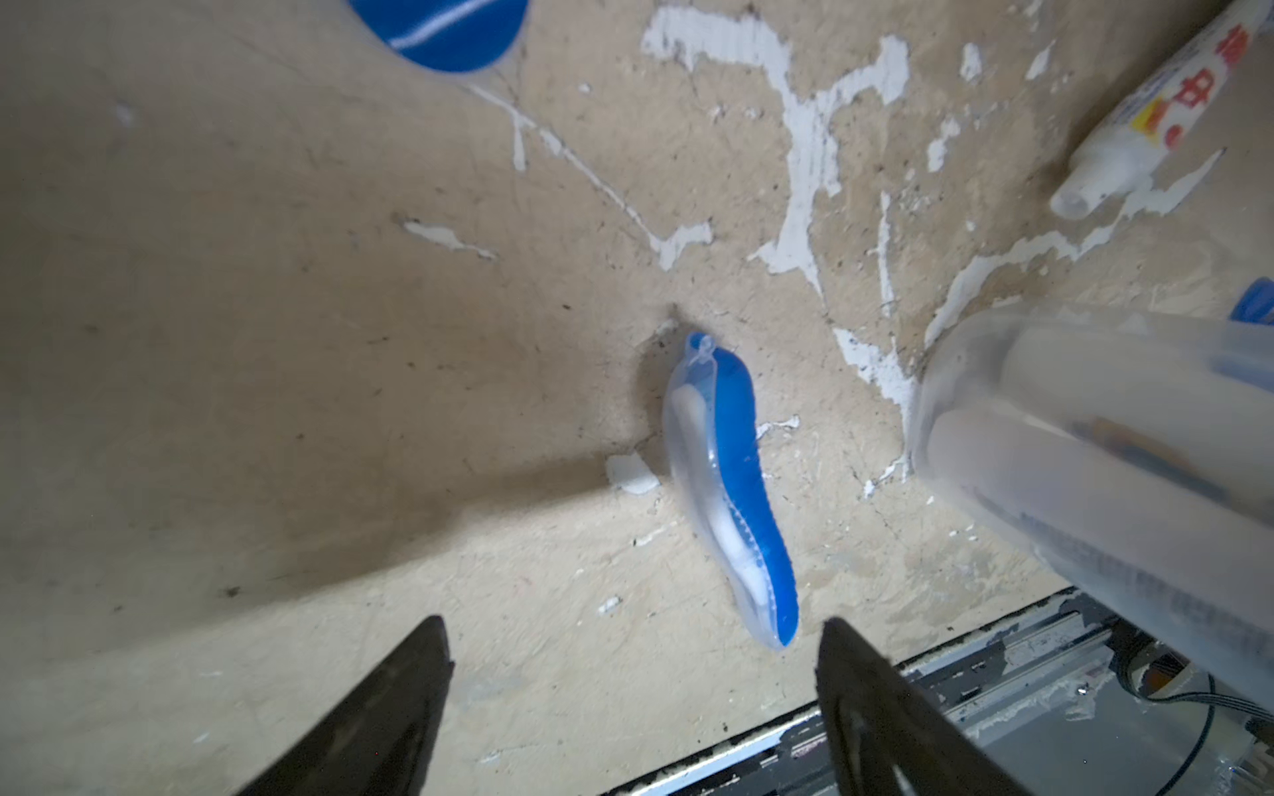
Teleop here, how wide is the toothbrush so I can set the jaws (m)? No need to be exact.
Answer:
About 0.02 meters
How far from the camera would you say the toothbrush is (m)? No need to be exact.
Answer:
About 0.12 meters
